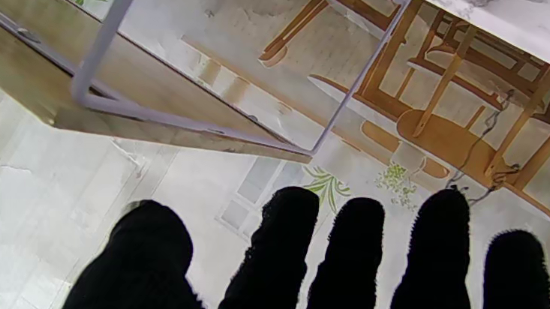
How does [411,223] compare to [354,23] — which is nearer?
[411,223]

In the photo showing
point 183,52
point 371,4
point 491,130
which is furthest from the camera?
point 183,52

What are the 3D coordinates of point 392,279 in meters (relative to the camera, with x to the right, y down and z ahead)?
(0.175, 0.185, 0.588)

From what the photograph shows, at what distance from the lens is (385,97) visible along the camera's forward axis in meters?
0.63

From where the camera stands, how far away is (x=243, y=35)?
699mm

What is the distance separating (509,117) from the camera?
581 millimetres

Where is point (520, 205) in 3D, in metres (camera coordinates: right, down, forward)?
(0.357, 0.074, 0.566)

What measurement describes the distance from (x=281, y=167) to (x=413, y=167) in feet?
0.67

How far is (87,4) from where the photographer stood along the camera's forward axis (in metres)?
0.79

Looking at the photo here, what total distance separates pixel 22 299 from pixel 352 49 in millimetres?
715

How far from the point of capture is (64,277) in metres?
0.73

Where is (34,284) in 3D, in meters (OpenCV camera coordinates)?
(-0.422, 0.230, 0.742)

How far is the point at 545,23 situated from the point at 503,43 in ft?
1.12

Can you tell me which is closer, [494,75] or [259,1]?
[494,75]

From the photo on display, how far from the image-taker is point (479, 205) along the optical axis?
22.65 inches

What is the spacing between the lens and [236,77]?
0.69 meters

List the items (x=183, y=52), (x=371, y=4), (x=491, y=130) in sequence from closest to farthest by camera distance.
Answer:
(x=491, y=130) → (x=371, y=4) → (x=183, y=52)

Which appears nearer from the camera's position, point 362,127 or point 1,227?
point 362,127

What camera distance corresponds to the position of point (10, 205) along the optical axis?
77.5 cm

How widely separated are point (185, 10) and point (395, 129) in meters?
0.41

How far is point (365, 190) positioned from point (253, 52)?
0.954 ft

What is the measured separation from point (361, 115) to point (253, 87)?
0.18m

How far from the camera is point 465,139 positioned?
59.1 centimetres
